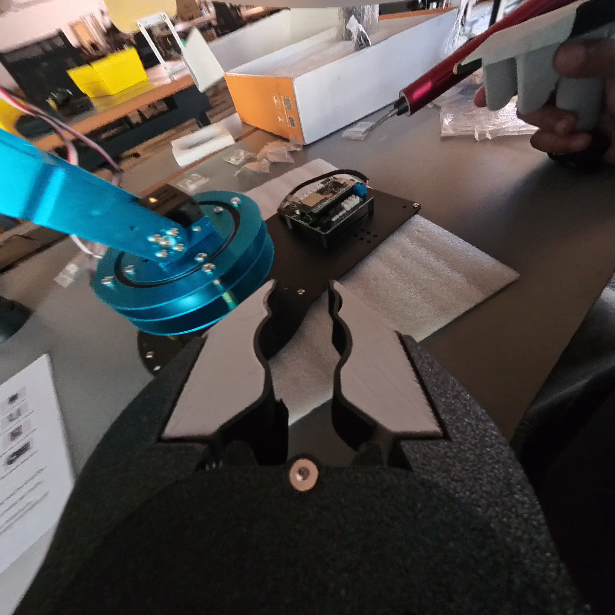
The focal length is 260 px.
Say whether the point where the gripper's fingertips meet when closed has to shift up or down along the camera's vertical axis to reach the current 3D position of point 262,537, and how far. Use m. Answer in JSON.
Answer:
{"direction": "down", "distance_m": 0.053}

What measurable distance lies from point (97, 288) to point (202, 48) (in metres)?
0.654

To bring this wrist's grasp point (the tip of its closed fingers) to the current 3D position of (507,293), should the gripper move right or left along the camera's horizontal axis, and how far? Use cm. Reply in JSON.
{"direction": "right", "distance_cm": 14.9}

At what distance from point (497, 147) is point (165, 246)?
38.1 cm

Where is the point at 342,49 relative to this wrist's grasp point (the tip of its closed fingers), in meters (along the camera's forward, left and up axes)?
(0.366, -0.071, 0.503)

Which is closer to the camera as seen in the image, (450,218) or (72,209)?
(72,209)

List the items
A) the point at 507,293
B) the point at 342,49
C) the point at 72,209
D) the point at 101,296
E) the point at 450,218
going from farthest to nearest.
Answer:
the point at 342,49 → the point at 450,218 → the point at 507,293 → the point at 101,296 → the point at 72,209

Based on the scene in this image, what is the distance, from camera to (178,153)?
19.77 inches

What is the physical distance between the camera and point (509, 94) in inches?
9.20

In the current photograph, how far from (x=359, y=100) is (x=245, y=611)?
560mm

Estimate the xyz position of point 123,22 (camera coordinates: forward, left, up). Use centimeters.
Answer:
(96.7, 69.1, 106.7)

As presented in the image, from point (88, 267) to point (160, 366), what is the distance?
0.808 ft

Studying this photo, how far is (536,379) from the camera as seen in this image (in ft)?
0.507

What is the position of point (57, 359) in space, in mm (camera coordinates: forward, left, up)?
(251, 243, -51)

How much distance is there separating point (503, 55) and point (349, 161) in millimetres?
203

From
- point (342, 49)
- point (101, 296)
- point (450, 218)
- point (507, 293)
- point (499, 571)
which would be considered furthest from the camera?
point (342, 49)

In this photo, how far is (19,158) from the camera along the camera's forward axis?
9.6 centimetres

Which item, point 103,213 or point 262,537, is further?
point 103,213

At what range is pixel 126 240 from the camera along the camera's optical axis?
133 millimetres

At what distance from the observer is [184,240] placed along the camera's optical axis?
155 millimetres

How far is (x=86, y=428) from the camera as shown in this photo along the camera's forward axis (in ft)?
0.654

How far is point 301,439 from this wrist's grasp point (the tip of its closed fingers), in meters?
0.098

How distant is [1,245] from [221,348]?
0.631 m

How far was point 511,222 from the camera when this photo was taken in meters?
0.232

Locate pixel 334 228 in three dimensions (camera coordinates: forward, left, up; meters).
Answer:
(0.241, -0.026, 0.074)

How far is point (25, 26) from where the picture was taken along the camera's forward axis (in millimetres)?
4392
